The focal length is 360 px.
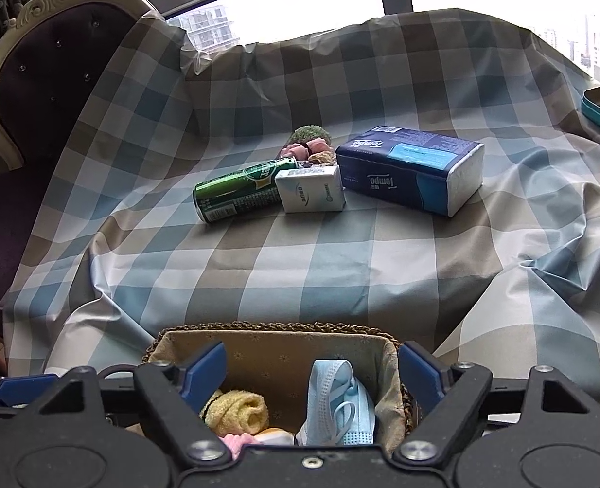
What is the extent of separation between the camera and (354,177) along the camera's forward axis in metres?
0.44

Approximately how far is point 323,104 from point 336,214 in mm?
348

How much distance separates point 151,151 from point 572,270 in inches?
29.59

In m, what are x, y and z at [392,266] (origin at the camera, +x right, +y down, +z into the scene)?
(0.086, 0.021, 0.332)

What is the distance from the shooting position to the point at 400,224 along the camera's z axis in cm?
38.1

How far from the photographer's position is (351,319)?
0.31 meters

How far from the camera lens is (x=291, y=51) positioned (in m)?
0.66

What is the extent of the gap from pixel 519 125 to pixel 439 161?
0.32m

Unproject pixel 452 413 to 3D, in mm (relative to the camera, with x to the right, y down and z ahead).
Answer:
(31, 35, 65)

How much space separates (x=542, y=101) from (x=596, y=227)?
0.37 m

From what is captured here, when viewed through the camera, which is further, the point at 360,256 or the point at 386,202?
the point at 386,202

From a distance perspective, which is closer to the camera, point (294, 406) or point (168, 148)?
point (294, 406)

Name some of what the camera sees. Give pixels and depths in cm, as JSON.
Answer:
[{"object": "purple chair", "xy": [38, 83], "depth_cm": 61.6}, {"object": "mask", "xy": [337, 400], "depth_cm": 23.4}]

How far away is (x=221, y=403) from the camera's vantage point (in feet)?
0.94

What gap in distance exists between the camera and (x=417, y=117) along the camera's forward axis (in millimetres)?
619

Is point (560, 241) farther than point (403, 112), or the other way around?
point (403, 112)

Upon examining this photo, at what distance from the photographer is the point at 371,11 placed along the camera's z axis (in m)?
0.78

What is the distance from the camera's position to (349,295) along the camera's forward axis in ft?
1.06
